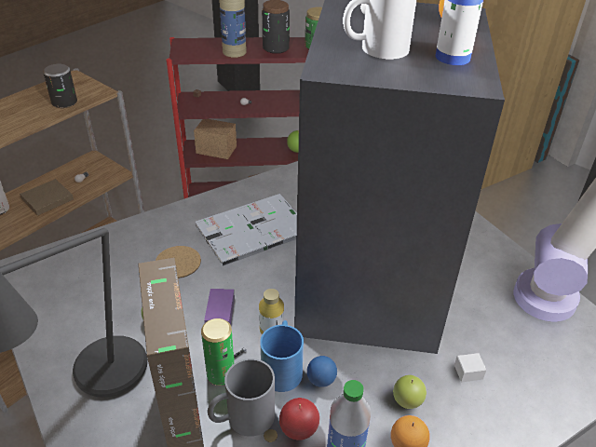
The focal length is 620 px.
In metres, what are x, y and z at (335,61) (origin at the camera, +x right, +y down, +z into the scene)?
(0.056, -0.242, 0.925)

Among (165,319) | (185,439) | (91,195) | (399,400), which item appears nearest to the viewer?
(165,319)

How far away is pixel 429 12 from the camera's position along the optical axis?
3.542 feet

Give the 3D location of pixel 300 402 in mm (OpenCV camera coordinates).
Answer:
(4, 306, 1057)

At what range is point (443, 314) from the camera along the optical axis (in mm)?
1142

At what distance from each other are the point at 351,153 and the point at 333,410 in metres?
0.40

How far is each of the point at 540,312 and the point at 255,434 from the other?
25.07 inches

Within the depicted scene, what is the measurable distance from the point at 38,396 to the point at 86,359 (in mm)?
99

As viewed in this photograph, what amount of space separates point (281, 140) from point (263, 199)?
84.3 cm

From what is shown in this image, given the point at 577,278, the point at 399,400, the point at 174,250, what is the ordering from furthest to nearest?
1. the point at 174,250
2. the point at 577,278
3. the point at 399,400

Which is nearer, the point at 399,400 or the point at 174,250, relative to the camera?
the point at 399,400

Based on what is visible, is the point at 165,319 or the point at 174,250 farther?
the point at 174,250

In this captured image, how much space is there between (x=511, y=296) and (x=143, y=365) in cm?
78.0

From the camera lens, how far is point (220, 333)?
3.538 ft

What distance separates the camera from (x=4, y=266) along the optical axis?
2.835ft

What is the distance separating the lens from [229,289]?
4.276 ft

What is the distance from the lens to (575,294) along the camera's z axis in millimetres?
1297

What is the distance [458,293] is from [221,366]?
0.55m

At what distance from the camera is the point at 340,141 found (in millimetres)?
933

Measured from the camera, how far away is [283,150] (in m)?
2.31

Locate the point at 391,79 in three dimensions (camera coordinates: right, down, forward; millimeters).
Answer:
(135, -207, 887)

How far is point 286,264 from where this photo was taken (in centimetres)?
140.1

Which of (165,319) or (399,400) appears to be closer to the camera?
(165,319)
